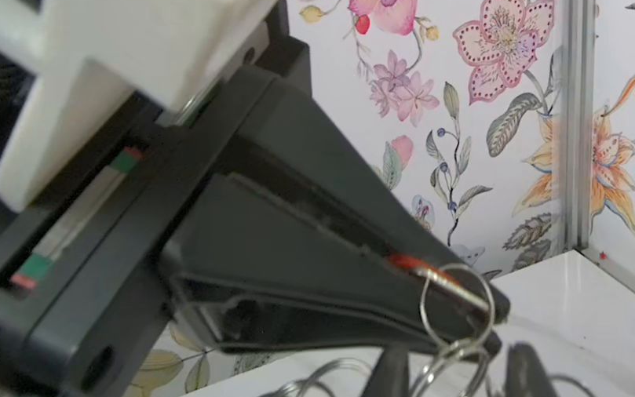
**Please report the distance between the lens and the surface at (148, 142).**
Approx. 13.2 cm

**Estimate the camera's range to the surface at (59, 344).**
Approx. 11.4 cm

**please estimate depth for the surface at (109, 151)**
Approx. 13.2 cm

**If I'm looking through this camera, how far away is the surface at (183, 226)?**
Approx. 12.3 cm

